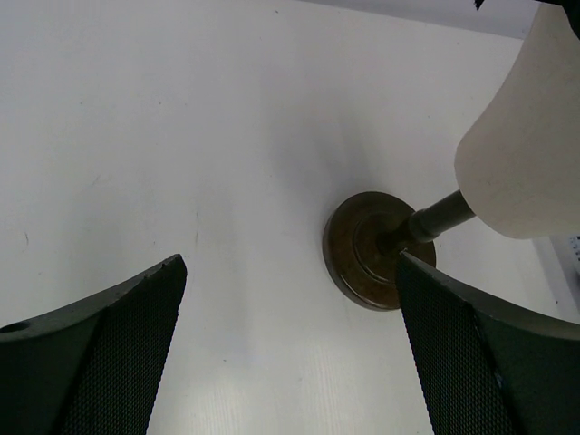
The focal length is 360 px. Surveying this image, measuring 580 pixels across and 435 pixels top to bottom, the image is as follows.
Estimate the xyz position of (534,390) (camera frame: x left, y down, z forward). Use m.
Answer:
(-0.045, 0.032, 0.066)

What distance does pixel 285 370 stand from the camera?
0.376 m

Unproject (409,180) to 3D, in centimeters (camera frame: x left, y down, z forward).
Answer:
(-17.0, -5.8, 51.9)

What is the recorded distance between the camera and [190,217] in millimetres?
401

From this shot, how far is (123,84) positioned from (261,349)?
35.5 cm

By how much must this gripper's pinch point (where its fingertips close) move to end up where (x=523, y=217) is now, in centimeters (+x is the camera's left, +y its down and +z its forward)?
(-15.6, -1.9, 8.5)

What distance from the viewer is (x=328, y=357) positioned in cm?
39.4

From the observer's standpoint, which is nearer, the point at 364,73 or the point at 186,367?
the point at 186,367

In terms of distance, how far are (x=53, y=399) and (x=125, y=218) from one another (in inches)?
13.33

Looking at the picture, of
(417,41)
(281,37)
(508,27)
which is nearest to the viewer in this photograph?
(281,37)

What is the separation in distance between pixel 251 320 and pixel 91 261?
0.572ft

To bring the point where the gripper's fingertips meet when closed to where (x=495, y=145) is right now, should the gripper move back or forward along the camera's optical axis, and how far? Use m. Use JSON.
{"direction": "forward", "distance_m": 0.077}

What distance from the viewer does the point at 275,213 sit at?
43.5 centimetres

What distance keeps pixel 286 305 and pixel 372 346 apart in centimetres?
11.3

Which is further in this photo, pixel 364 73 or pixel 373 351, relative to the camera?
pixel 364 73

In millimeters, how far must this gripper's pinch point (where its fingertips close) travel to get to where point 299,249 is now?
280

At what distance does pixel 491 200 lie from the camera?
245mm

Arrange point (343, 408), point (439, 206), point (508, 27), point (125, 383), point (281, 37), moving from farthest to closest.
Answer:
point (508, 27), point (281, 37), point (343, 408), point (439, 206), point (125, 383)

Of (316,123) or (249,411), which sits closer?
(249,411)

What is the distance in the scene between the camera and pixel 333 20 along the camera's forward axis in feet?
1.936

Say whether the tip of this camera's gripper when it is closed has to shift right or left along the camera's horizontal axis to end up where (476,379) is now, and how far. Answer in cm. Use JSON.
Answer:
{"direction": "right", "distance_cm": 4.7}

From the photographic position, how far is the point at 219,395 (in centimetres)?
34.8

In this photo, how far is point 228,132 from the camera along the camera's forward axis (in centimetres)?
45.4

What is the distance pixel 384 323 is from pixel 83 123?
16.65 inches

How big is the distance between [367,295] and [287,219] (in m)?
0.131

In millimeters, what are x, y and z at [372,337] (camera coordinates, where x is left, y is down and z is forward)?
(-94, 139, 418)

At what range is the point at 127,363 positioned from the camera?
99 millimetres
